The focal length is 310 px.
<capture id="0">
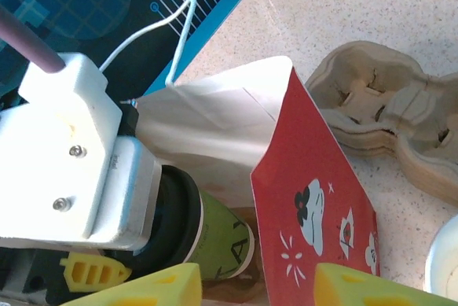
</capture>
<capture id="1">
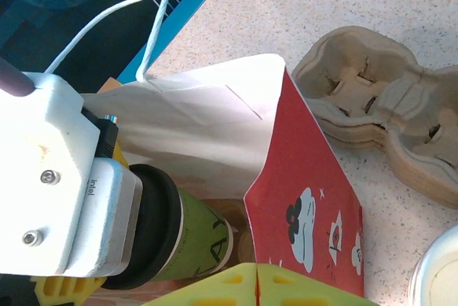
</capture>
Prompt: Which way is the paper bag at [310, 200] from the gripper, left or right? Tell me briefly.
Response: Should be right.

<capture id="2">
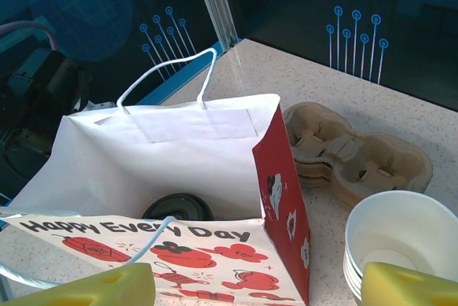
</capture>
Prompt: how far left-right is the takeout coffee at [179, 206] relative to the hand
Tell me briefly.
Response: 89 mm to the left or so.

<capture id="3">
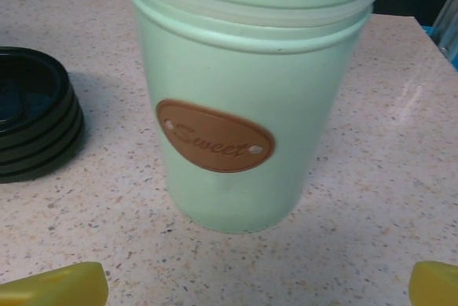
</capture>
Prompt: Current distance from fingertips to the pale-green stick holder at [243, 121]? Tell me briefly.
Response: Approximately 62 mm.

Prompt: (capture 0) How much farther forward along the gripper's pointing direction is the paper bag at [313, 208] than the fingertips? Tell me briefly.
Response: 66 mm more.

